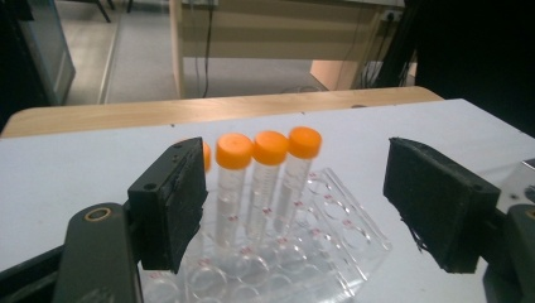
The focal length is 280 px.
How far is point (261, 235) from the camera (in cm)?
17.1
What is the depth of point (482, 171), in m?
0.383
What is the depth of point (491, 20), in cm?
102.9
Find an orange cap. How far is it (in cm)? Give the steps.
Pixel: (235, 144)
Opposite edges: (216, 150), (251, 150)
Span in the image = 251 - 216 = 35 px
True span ≈ 1.9 cm
Distance from the camera = focal length * true span / span in the image = 280 * 1.9 / 35 = 15.2 cm
